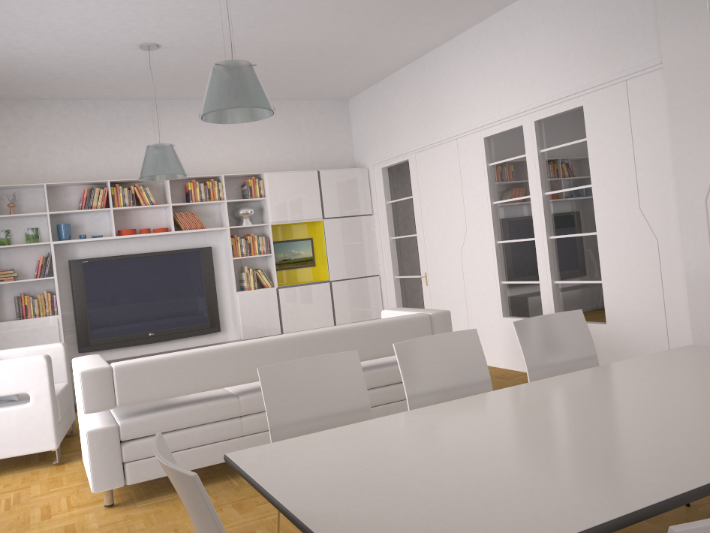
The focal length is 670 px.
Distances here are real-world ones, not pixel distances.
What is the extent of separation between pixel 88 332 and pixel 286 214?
108 inches

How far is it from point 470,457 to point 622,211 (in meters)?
3.87

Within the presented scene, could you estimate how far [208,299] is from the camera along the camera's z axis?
8.27m

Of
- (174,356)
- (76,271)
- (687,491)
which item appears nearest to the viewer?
(687,491)

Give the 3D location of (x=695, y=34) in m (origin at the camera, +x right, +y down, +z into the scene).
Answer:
(2.25, -1.53, 4.39)

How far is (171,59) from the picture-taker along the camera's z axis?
6.70 m

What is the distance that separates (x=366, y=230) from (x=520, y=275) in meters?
2.92

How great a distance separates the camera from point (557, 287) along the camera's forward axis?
6.12m

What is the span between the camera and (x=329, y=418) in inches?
114

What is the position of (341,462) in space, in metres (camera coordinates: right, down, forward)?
(-0.04, 0.61, 2.10)

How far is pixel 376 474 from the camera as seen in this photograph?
195 cm

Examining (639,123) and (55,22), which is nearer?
(639,123)

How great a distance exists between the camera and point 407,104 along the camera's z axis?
798cm

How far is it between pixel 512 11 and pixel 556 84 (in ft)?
3.05

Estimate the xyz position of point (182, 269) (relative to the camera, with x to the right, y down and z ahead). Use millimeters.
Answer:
(-2120, 32, 8143)

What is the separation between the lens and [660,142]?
16.1 ft

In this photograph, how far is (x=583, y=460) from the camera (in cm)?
188

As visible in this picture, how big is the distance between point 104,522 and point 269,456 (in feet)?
6.78

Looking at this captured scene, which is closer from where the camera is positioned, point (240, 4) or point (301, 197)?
point (240, 4)

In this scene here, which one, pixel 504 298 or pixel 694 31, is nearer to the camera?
pixel 694 31

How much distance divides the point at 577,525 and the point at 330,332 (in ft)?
10.5

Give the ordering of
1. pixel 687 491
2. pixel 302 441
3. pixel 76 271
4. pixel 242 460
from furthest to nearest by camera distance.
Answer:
pixel 76 271 → pixel 302 441 → pixel 242 460 → pixel 687 491

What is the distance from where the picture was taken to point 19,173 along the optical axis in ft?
24.7
